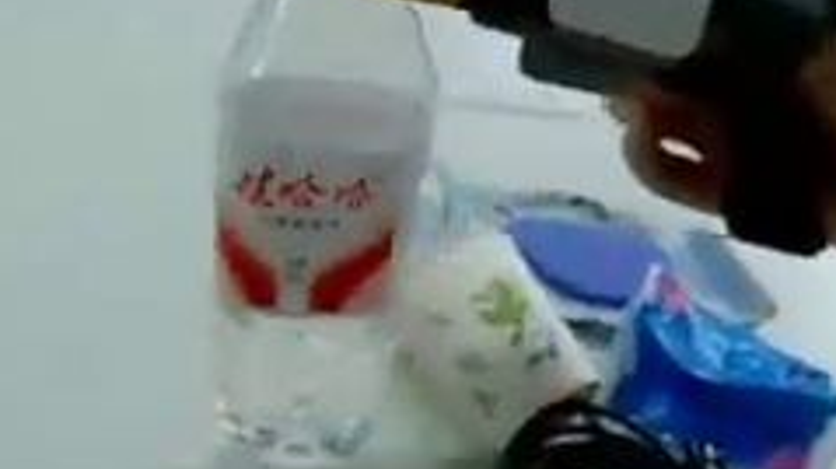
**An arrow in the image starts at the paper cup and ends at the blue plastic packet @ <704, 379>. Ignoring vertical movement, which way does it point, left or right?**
Right

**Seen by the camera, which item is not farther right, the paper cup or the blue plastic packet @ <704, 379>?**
The paper cup

